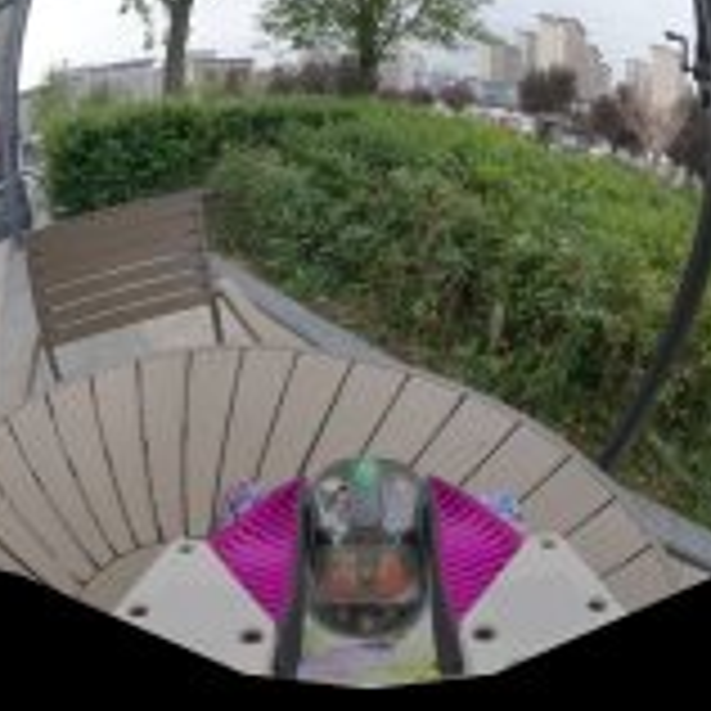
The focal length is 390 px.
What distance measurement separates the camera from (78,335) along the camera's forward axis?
794mm

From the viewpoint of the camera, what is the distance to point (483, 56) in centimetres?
460.7

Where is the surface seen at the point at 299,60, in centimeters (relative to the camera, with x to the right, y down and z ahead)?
(-93.0, -455.1, 481.0)

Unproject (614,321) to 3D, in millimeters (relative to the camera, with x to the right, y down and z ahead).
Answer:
(873, -102, 1120)

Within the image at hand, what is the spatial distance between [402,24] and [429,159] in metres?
4.579

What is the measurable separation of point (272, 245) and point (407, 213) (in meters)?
0.919

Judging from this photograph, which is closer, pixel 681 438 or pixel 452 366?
pixel 681 438

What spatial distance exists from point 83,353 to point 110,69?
4.452 meters

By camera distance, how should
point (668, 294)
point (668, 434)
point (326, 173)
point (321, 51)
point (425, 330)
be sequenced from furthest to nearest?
point (321, 51), point (326, 173), point (425, 330), point (668, 434), point (668, 294)

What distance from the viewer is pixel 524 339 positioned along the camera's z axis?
4.985 ft

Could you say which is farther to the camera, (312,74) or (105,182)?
(312,74)

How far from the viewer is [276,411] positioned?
1.406ft

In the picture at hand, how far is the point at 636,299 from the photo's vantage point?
1.106 metres

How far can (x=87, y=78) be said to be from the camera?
3.176 meters

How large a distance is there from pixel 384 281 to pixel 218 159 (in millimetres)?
2357

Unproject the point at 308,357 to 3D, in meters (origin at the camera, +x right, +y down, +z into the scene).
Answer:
(-0.062, 0.003, 0.513)

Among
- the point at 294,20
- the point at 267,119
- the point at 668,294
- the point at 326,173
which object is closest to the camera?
the point at 668,294

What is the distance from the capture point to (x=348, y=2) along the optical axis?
4.183 metres

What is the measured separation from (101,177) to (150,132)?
22.06 inches

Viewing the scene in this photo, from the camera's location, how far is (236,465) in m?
0.364

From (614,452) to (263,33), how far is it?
249.96 inches

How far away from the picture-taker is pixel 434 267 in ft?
5.780
